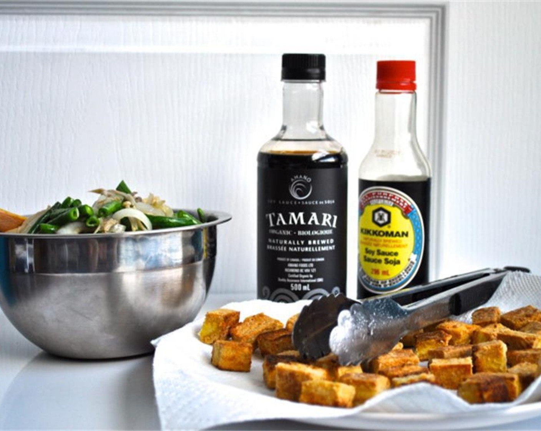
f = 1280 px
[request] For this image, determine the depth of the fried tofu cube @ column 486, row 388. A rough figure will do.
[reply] 81 centimeters
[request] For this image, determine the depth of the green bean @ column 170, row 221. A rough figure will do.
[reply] 99 centimeters
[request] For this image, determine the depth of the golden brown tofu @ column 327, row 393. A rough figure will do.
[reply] 80 centimeters
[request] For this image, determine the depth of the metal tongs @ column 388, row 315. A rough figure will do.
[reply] 90 centimeters
